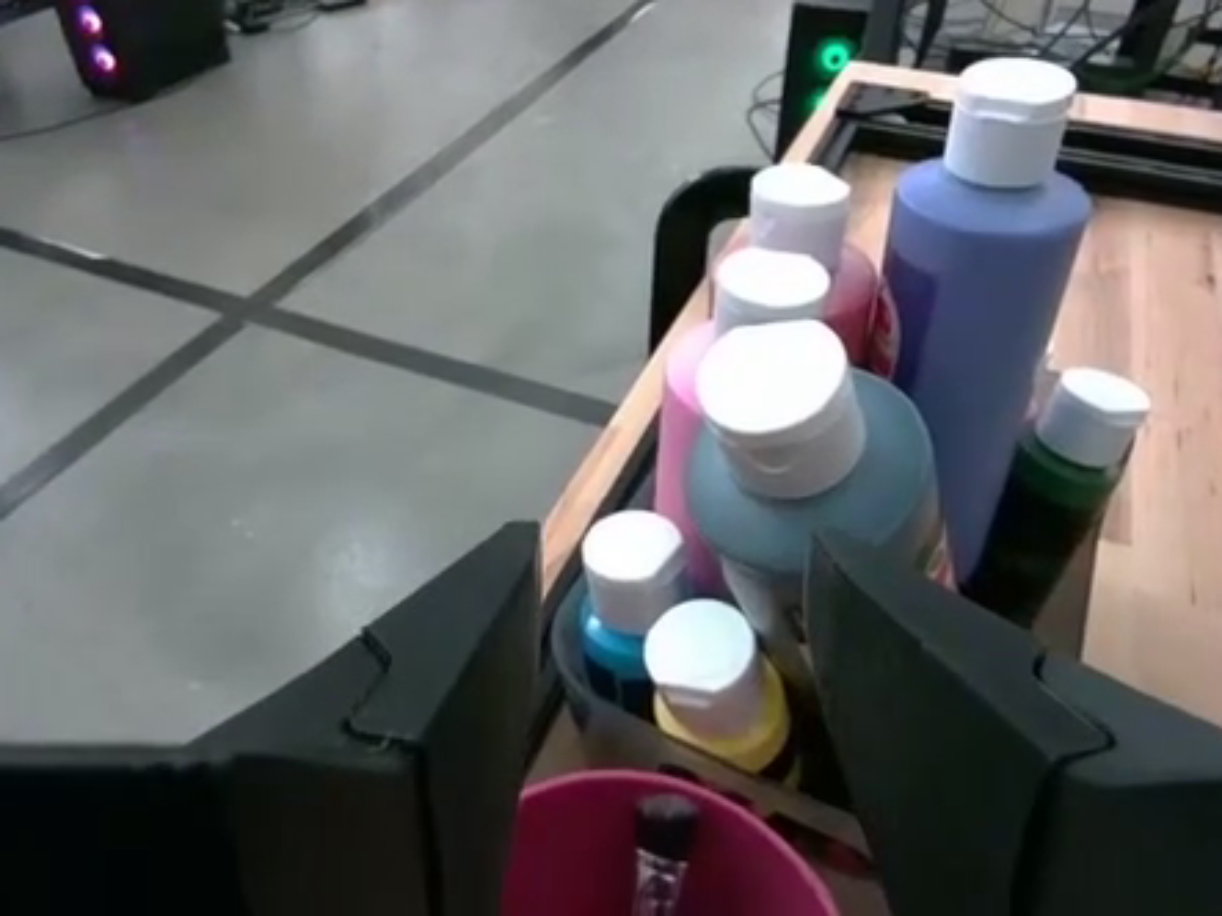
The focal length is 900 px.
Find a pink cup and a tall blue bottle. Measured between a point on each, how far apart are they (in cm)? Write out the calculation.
Pink cup: pixel (569, 875), depth ≈ 16.5 cm
Tall blue bottle: pixel (991, 213), depth ≈ 22.5 cm
Offset across the image ≈ 17.3 cm
Depth offset = 22.5 − 16.5 = 6.0 cm
Distance = √(offset across the image² + depth offset²) = √(17.3² + 6.0²) = 18.3 cm
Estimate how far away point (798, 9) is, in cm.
209.7
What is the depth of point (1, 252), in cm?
226.4
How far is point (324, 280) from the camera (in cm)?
214.3
